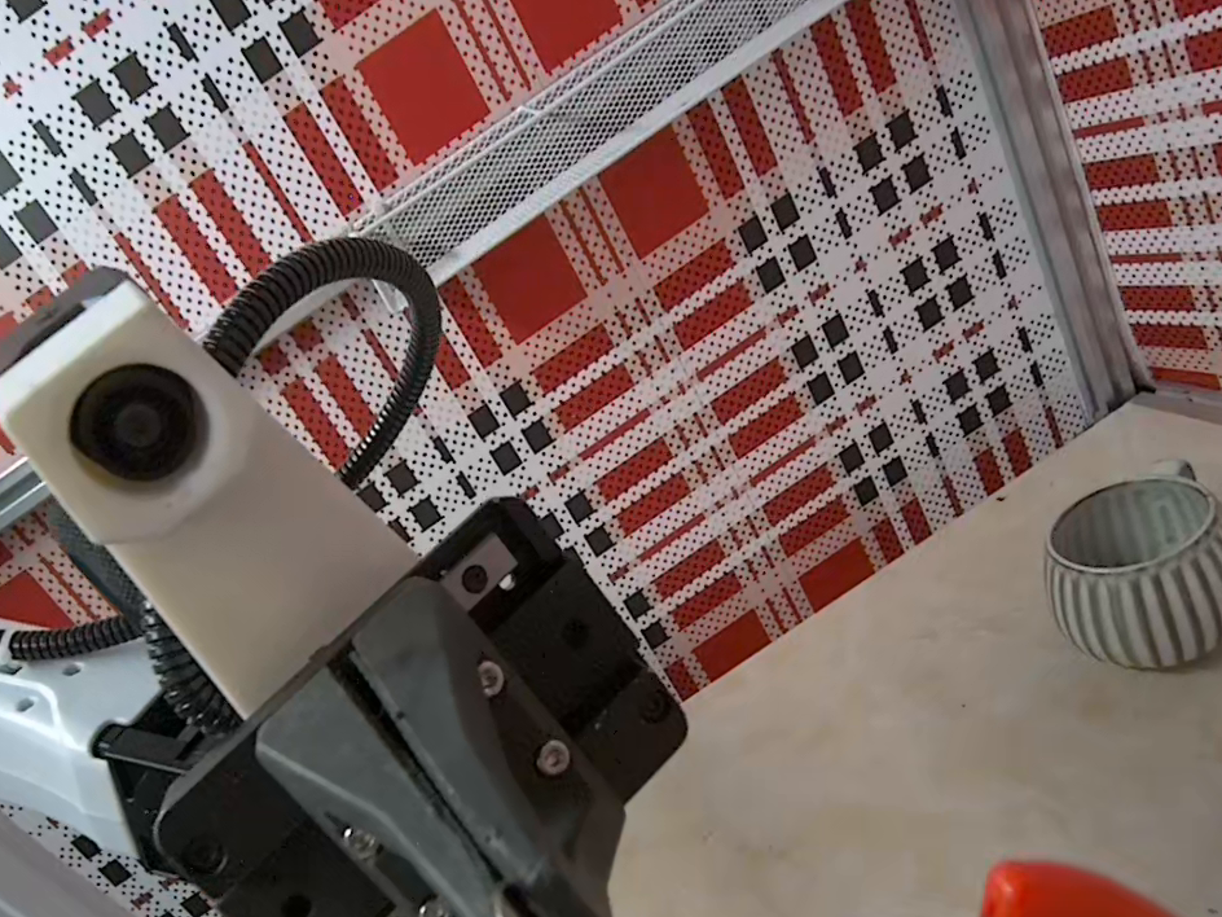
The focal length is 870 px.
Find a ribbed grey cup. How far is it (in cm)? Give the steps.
Pixel: (1146, 593)
Endpoints: (1113, 483), (1180, 669)
Size in pixels = sqrt((1180 - 1113)**2 + (669 - 483)**2) = 198 px
Physical size ~ 11.0 cm
Depth = focal length * physical size / size in pixels = 870 * 11.0 / 198 = 48.3 cm
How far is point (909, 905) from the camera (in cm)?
47.8
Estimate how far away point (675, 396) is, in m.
0.733
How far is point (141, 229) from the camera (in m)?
0.617
